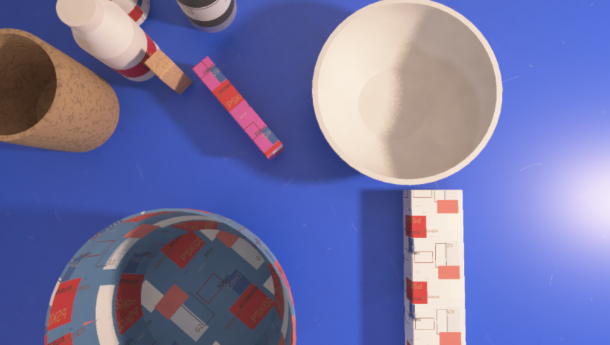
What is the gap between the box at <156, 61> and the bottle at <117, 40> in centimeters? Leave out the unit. 1.4
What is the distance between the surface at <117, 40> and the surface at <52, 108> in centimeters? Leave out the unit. 7.5
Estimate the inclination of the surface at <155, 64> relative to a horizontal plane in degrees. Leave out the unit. 0
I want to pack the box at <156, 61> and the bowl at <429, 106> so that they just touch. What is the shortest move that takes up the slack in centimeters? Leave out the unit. 12.4
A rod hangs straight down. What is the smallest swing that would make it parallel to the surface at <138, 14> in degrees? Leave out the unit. 0
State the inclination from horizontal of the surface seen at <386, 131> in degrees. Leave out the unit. 0
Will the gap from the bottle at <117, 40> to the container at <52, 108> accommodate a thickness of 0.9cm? yes
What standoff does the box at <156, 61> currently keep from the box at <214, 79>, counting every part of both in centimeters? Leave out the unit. 1.0
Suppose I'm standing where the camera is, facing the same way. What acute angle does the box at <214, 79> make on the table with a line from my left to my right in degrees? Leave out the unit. 50
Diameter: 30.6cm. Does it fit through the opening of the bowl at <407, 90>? no
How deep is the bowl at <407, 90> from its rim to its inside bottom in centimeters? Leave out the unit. 6.1
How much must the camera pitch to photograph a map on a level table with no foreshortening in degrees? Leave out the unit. 3
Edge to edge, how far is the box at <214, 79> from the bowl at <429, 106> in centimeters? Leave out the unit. 4.0
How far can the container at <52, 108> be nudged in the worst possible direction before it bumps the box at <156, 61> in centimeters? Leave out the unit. 5.1
